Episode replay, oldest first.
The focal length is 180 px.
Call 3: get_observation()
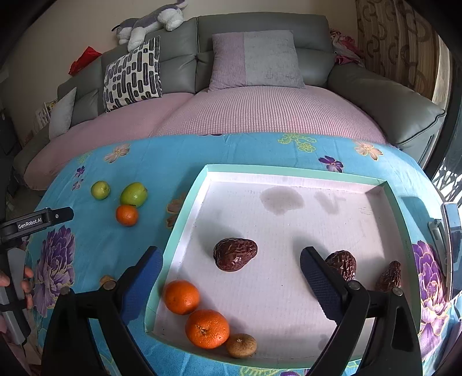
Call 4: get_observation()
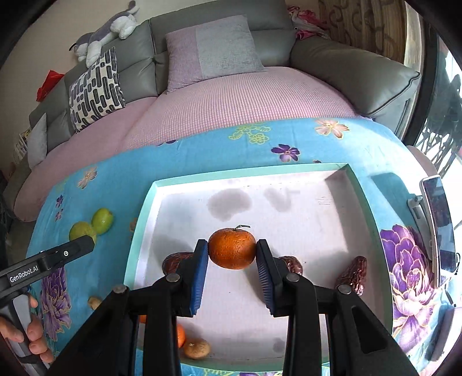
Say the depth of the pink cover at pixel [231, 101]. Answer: 42.6 centimetres.
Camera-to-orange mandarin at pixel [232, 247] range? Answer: 11.5 centimetres.
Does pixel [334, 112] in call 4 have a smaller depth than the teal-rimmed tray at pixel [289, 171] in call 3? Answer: No.
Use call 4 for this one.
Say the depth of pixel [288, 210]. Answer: 22.0 centimetres.
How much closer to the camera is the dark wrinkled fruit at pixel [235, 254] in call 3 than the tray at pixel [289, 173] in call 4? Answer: 7.2 centimetres.
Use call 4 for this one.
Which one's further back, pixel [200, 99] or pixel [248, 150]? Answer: Pixel [200, 99].
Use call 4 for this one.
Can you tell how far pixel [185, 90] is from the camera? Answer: 56.8 centimetres.
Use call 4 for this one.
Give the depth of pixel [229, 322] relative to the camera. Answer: 15.4 centimetres.
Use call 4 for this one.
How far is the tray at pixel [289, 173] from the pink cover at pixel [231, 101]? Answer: 30.7 centimetres.
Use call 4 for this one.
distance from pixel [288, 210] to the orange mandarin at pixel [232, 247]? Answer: 13.0 centimetres.
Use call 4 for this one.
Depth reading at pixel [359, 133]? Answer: 28.6 centimetres.
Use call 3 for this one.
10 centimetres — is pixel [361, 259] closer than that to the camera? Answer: No.
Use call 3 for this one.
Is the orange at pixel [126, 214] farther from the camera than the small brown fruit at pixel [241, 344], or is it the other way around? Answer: The orange.
